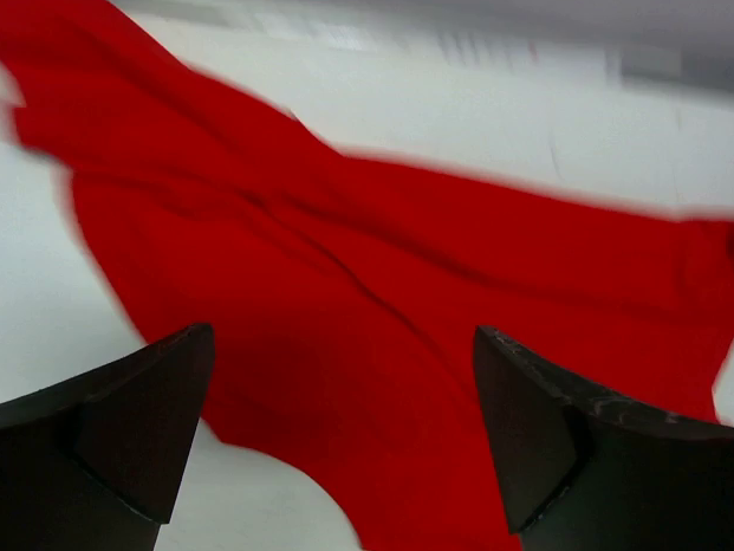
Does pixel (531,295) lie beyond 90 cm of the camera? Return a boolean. false
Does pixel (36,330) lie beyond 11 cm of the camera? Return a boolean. true
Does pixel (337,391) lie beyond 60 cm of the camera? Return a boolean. false
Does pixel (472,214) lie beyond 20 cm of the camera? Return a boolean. true
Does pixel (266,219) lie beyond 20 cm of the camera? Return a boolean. true
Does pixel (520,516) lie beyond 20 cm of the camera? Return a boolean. false
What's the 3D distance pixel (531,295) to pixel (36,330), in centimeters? 33.4
